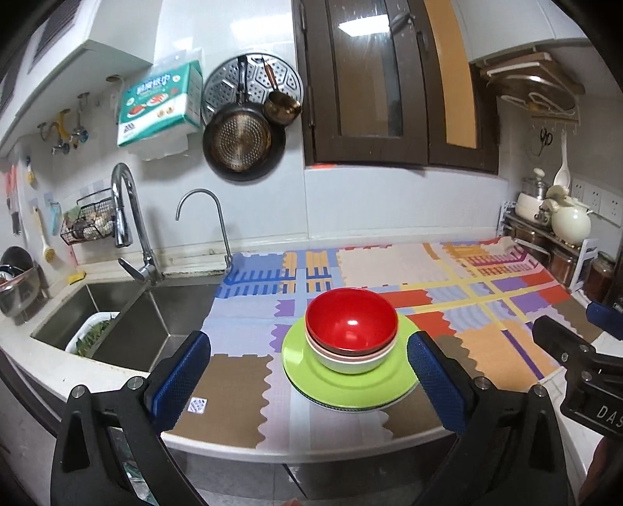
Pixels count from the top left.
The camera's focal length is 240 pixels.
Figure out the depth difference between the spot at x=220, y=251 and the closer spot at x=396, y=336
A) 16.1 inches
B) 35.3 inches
A
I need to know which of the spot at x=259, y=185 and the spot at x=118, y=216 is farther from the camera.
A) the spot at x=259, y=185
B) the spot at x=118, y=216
A
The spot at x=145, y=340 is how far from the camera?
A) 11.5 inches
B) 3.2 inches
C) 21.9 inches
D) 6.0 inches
C
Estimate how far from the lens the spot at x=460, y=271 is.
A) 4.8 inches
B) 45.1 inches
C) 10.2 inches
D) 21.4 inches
D
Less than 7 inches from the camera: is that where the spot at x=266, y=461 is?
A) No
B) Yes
A
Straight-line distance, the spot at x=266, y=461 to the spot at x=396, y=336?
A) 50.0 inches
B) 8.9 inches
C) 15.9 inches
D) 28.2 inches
B
